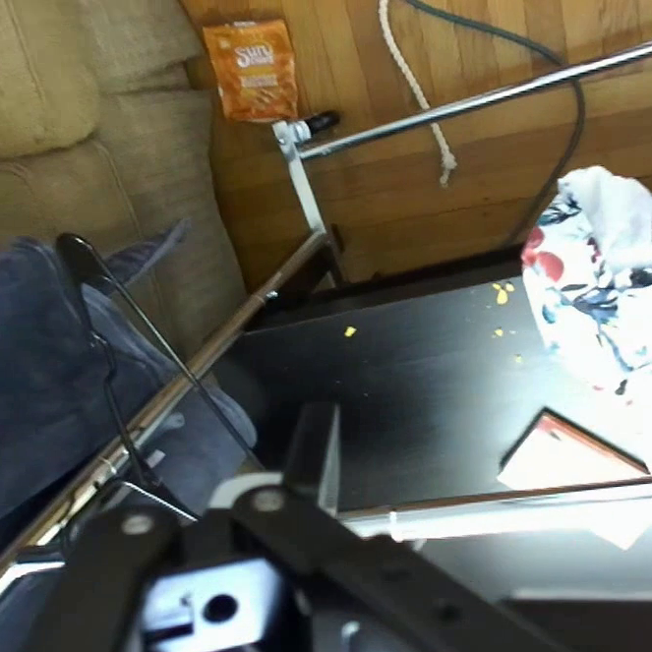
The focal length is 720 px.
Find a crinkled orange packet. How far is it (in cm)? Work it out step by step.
Pixel: (252, 70)
Opposite edges: (213, 77), (295, 66)
Size in the image = sqrt((295 - 213)^2 + (77 - 66)^2) = 83 px
True size: about 14.3 cm
Distance = focal length * true size / size in the image = 720 * 14.3 / 83 = 124.0 cm
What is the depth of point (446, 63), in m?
1.11
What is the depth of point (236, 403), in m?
0.95
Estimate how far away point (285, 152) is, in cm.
112.0
